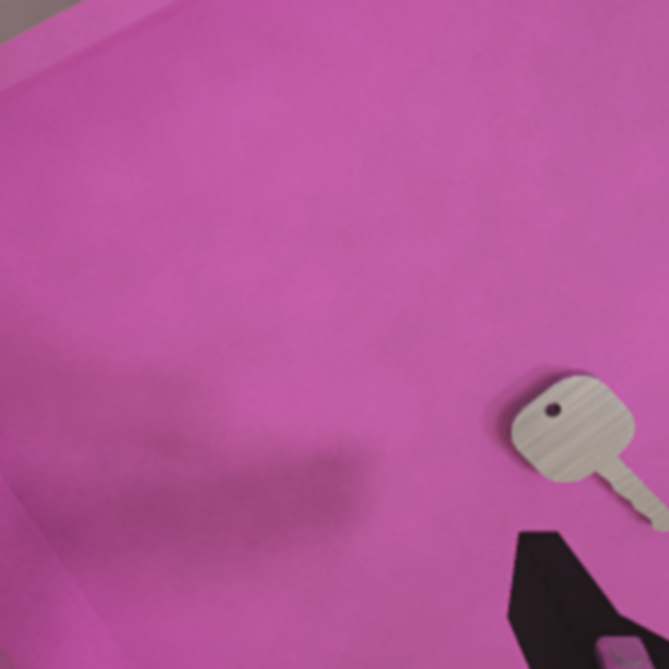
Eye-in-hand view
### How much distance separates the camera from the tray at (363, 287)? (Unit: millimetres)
Looks like 167 mm.

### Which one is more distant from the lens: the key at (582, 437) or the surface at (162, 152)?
The key at (582, 437), it's more distant.

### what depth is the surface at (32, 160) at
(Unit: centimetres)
14.9 cm or so.

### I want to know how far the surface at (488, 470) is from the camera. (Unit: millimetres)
It's about 189 mm away.

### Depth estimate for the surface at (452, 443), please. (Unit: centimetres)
That's 18.5 cm.

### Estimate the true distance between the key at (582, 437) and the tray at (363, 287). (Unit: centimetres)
Roughly 6.4 cm in a straight line.

